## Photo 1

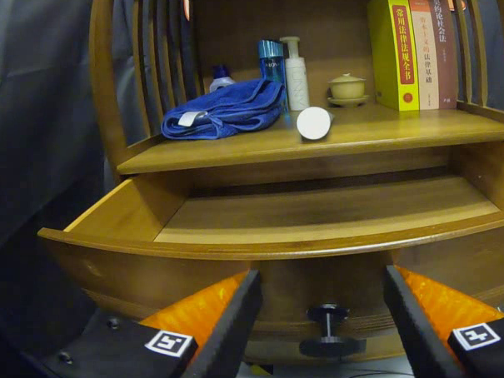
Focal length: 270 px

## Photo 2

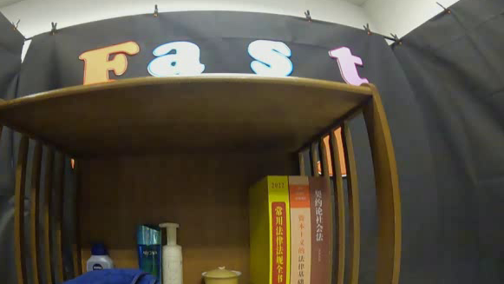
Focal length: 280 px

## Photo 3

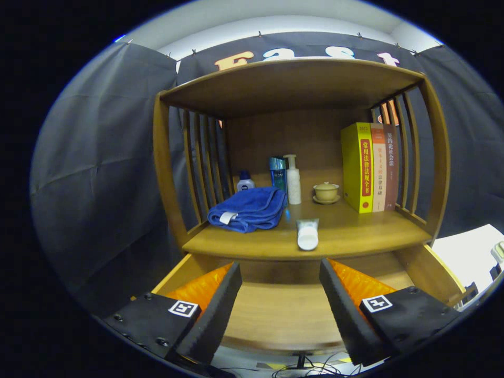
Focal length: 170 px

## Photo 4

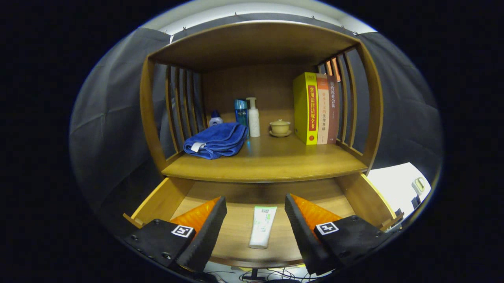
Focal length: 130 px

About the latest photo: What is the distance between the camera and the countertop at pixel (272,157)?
roughly 33.0 centimetres
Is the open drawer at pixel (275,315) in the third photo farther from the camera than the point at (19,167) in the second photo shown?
no
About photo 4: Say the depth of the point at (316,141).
roughly 39.4 centimetres
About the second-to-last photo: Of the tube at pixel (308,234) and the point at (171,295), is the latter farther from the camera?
no
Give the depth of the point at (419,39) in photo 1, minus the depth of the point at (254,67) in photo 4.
-13.8 centimetres
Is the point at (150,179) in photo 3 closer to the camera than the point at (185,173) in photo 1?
no
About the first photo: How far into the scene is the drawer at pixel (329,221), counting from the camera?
roughly 35.1 centimetres
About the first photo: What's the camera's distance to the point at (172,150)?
roughly 37.2 centimetres
